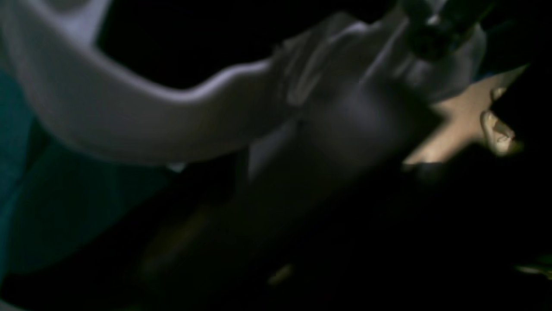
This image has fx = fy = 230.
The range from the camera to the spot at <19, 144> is 13.9 centimetres.
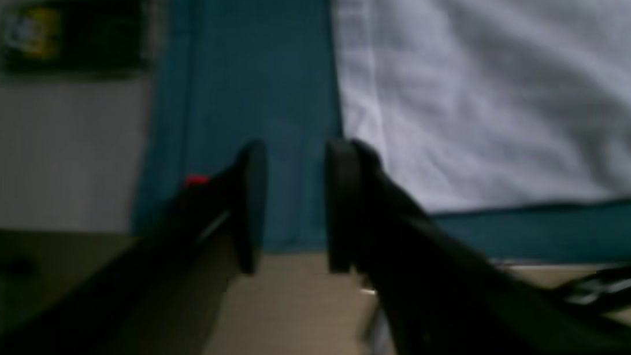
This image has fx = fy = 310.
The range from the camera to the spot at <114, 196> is 25.8 centimetres.
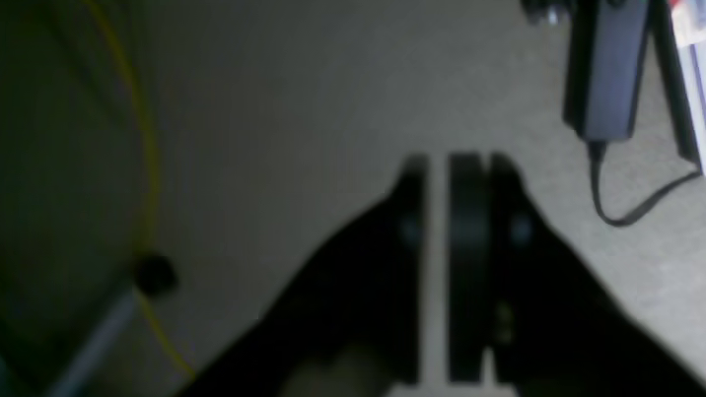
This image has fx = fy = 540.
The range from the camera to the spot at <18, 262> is 118.8 centimetres.
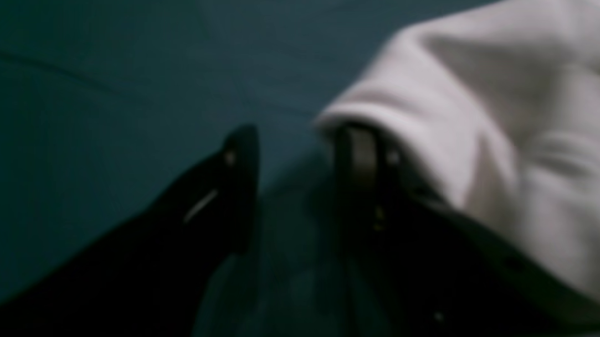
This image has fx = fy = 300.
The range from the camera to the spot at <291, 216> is 14.9 centimetres.
